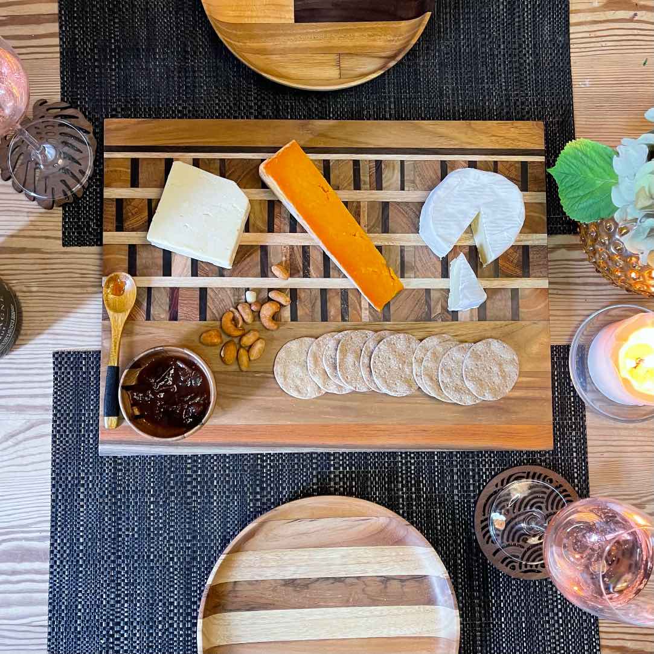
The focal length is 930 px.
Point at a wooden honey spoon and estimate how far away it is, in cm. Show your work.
Location: (118, 317)
Opposite edges: (110, 428), (120, 273)
Apparent size = √((120 - 110)² + (428 - 273)²) = 155 px
Real size ≈ 13.5 cm
Depth = focal length · real size / apparent size = 930 · 13.5 / 155 = 81.0 cm
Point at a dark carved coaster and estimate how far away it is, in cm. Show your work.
Location: (519, 545)
Opposite edges: (502, 570), (540, 467)
Apparent size = √((540 - 502)² + (570 - 467)²) = 110 px
Real size ≈ 9.8 cm
Depth = focal length · real size / apparent size = 930 · 9.8 / 110 = 82.9 cm
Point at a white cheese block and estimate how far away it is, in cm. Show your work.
Location: (199, 215)
Opposite edges: (168, 174), (234, 259)
Apparent size = √((234 - 168)² + (259 - 174)²) = 108 px
Real size ≈ 9.3 cm
Depth = focal length · real size / apparent size = 930 · 9.3 / 108 = 80.1 cm
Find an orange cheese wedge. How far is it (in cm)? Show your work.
Location: (330, 223)
Opposite edges: (275, 154), (390, 299)
Apparent size = √((390 - 275)² + (299 - 154)²) = 185 px
Real size ≈ 16.2 cm
Depth = focal length · real size / apparent size = 930 · 16.2 / 185 = 81.4 cm
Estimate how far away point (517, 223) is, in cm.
81.5
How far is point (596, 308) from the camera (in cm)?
85.3
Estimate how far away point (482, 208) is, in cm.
81.5
